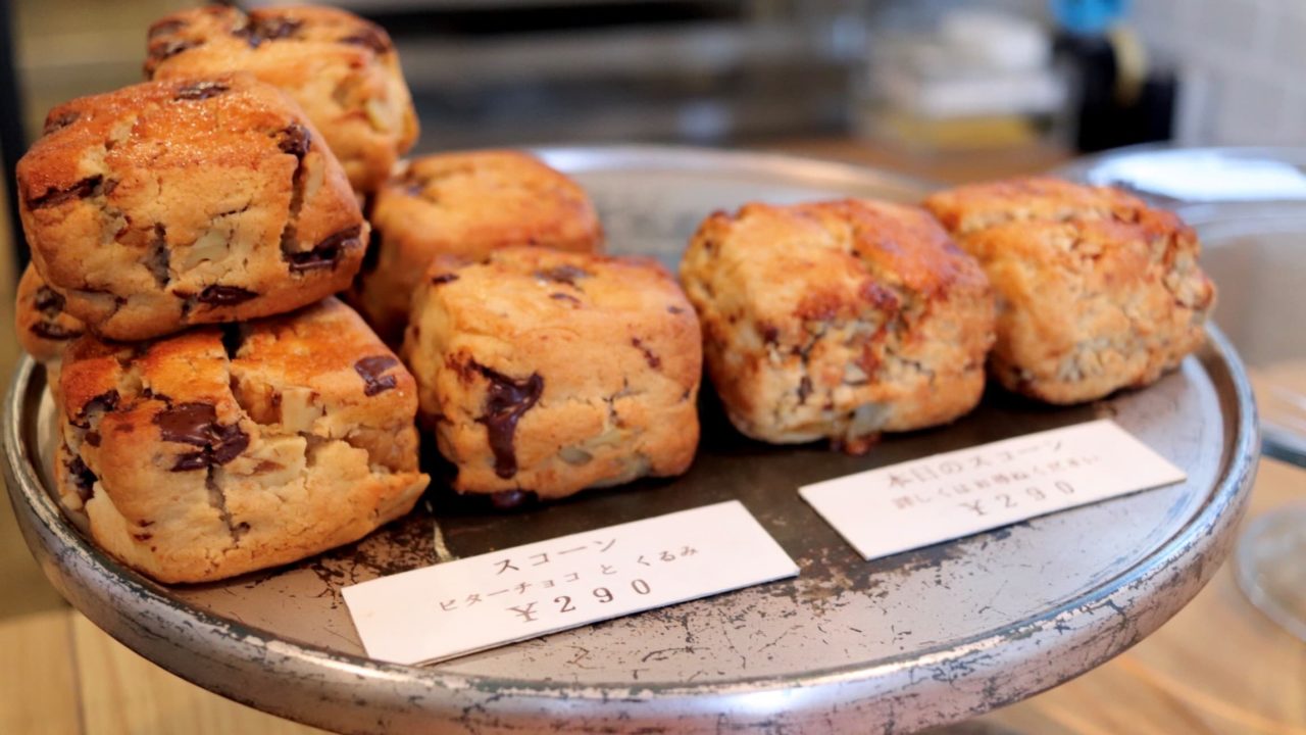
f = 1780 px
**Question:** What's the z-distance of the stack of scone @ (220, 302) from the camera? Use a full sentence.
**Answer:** Along the camera's viewing axis, the stack of scone @ (220, 302) is 35.3 cm out.

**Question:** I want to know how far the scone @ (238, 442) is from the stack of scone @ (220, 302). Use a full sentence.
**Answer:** The distance separating the scone @ (238, 442) and the stack of scone @ (220, 302) is roughly 3.1 cm.

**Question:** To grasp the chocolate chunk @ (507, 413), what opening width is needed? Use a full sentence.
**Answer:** To grasp the chocolate chunk @ (507, 413), the gripper must open about 0.9 cm.

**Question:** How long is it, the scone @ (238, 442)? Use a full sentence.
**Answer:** The true length of the scone @ (238, 442), not its pixel size, is 7.0 cm.

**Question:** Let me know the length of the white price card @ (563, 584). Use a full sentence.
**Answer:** The longest side of the white price card @ (563, 584) is approximately 8.4 cm.

